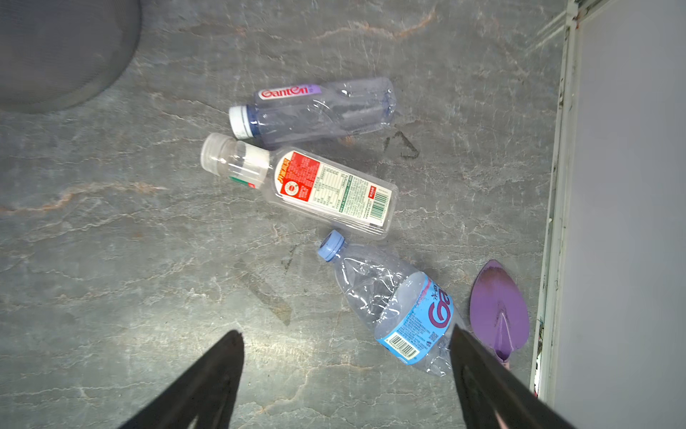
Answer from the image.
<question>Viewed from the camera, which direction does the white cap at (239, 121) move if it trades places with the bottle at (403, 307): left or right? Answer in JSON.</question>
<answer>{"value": "right"}</answer>
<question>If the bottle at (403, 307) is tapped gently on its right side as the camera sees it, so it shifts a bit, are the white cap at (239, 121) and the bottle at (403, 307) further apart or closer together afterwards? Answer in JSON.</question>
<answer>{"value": "closer together"}</answer>
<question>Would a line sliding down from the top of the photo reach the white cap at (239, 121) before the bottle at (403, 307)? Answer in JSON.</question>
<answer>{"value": "yes"}</answer>
